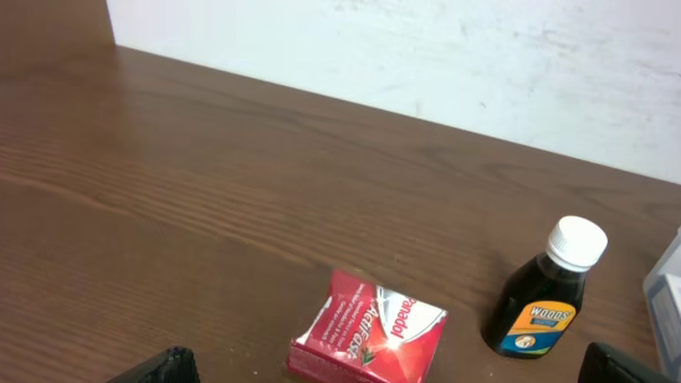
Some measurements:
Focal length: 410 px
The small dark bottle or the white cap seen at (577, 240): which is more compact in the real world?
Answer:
white cap
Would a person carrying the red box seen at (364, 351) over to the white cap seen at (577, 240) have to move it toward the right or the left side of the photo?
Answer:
right
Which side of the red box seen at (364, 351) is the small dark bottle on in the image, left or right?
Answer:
right
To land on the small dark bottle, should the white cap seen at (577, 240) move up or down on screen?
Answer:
down
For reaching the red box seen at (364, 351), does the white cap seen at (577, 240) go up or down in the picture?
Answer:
down
